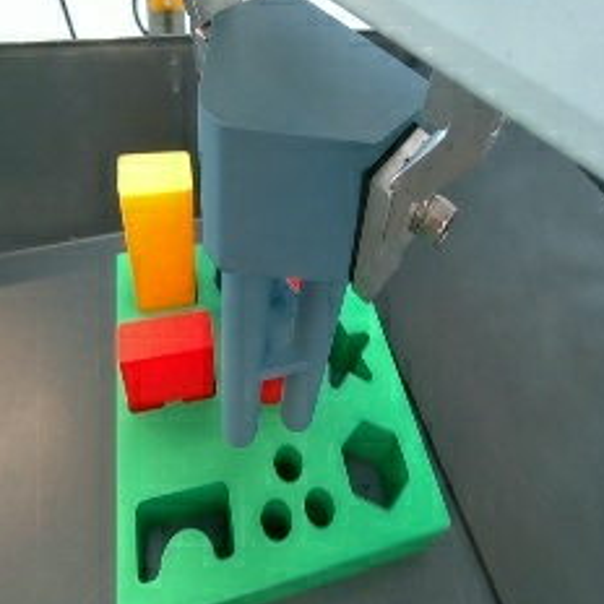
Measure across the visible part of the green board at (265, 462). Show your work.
True span ≈ 22.5 cm
Edges: (118, 514), (408, 413)
Apparent span = sqrt((408 - 118)^2 + (514 - 413)^2) = 307 px
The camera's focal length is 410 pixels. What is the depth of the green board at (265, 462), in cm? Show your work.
Depth = focal length * true span / apparent span = 410 * 22.5 / 307 = 30.0 cm
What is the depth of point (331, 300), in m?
0.164
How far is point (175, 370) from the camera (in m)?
0.286
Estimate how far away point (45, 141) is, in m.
0.387
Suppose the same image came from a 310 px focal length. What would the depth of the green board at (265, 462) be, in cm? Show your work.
Depth = focal length * true span / apparent span = 310 * 22.5 / 307 = 22.7 cm
